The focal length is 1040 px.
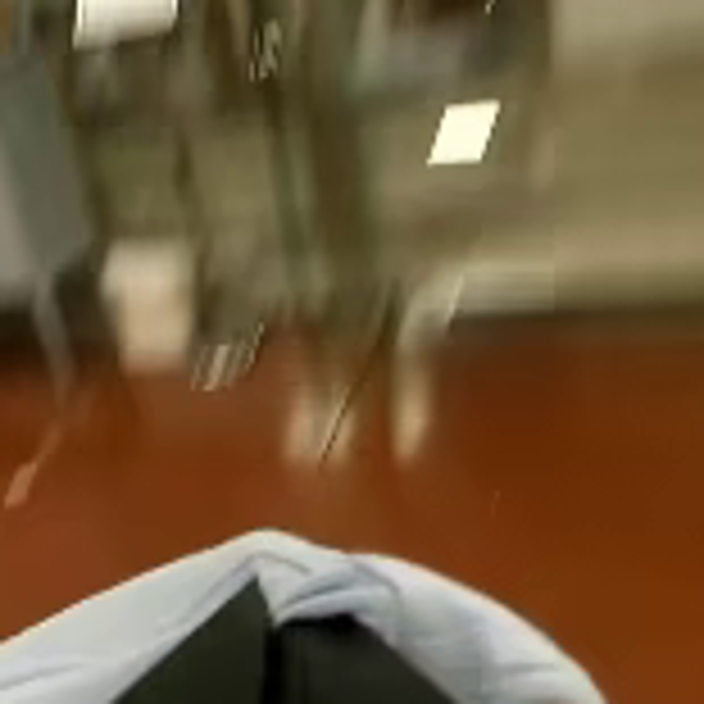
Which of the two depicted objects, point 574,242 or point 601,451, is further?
point 574,242

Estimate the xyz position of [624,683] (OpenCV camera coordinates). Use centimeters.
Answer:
(50.4, 61.7, 195.3)

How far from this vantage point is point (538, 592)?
221.1 cm

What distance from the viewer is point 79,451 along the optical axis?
305.7cm

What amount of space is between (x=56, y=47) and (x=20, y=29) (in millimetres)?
131

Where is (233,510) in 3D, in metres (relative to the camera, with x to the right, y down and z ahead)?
(-0.307, 0.415, 2.684)

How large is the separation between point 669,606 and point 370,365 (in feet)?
4.382

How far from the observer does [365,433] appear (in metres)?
2.894

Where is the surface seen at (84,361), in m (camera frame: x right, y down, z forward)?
(-0.935, 0.031, 3.579)

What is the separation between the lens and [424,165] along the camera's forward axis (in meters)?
3.396

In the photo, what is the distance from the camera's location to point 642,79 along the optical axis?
318.1cm

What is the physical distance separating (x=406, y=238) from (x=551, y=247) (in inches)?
18.44

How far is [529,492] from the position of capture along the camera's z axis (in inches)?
99.69

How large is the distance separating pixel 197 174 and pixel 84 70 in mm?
486

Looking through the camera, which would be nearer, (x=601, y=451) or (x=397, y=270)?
(x=601, y=451)

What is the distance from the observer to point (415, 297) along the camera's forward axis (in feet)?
11.746

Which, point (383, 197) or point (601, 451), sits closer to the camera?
point (601, 451)

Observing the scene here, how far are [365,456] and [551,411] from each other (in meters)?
0.516

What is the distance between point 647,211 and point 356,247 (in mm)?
923

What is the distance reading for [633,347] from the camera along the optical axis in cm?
309.2

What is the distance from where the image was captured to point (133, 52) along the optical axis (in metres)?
3.283
